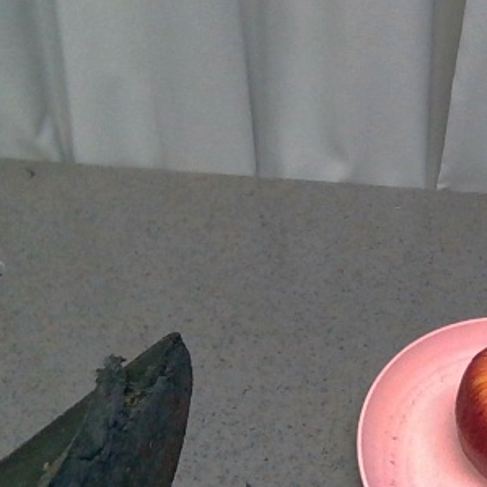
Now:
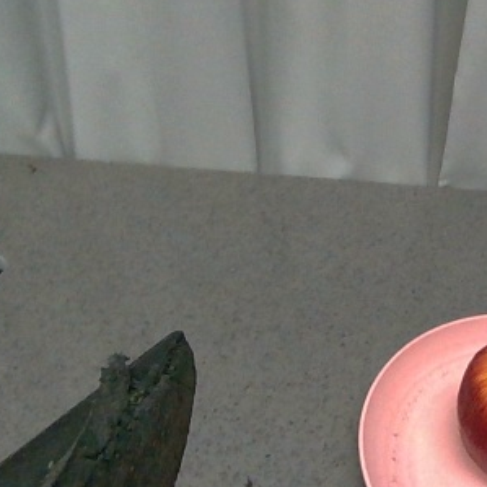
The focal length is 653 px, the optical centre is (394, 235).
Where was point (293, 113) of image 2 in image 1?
[292, 116]
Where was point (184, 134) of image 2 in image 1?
[183, 138]
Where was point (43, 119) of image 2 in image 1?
[42, 124]
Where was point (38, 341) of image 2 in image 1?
[36, 345]
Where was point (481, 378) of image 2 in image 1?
[479, 381]
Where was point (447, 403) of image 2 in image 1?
[445, 406]
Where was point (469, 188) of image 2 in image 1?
[468, 191]
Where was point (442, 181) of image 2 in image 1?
[440, 184]
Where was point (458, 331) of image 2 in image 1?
[456, 334]
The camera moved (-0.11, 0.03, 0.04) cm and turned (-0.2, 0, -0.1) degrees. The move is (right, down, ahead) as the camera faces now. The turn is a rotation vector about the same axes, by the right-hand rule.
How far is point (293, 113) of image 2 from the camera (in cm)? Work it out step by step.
Match in image 1: (292, 116)
Lens distortion: small
Without the rotation = (292, 116) rotated by (0.2, 0, 0.1) degrees = (292, 113)
Parallax in x = 292 - 293 = -1 px, too small to triangulate
Depth ≈ 69.4 cm
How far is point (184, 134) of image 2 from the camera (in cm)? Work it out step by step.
Match in image 1: (183, 138)
Lens distortion: small
Without the rotation = (183, 138) rotated by (0.2, 0, 0.1) degrees = (183, 135)
Parallax in x = 183 - 184 = -1 px, too small to triangulate
Depth ≈ 70.8 cm
